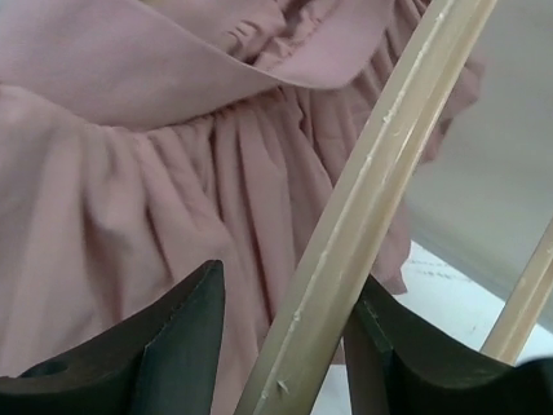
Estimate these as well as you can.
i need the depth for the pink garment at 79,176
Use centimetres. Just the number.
15.2
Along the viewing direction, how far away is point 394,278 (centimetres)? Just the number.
38.2
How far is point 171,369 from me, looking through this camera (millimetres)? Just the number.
88
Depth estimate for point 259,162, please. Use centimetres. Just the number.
21.5
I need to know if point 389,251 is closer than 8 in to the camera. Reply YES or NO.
NO
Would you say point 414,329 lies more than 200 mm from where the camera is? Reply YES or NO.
NO
